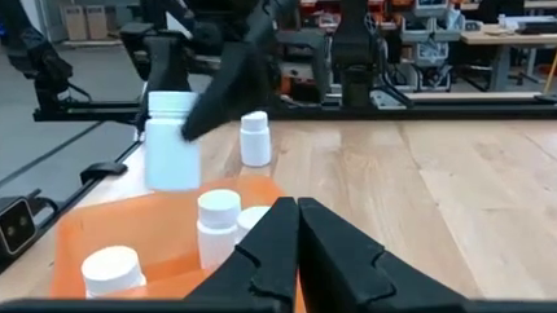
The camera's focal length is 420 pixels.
(1) Work out which of the spot at pixel (397, 8) and the spot at pixel (266, 273) is closer to the camera.
Solution: Weighing the spot at pixel (397, 8) against the spot at pixel (266, 273) for camera distance, the nearer is the spot at pixel (266, 273).
(2) How far into the scene is the spot at pixel (285, 211), counting from the camera? I need it in m.
Solution: The camera depth at the spot at pixel (285, 211) is 0.09 m.
(3) Please estimate how far the spot at pixel (397, 8) lies from the spot at pixel (285, 211). I need it in m.
Solution: The spot at pixel (397, 8) and the spot at pixel (285, 211) are 2.21 m apart.
(4) Are the camera and the spot at pixel (253, 241) less than 0.16 m apart?
Solution: Yes.
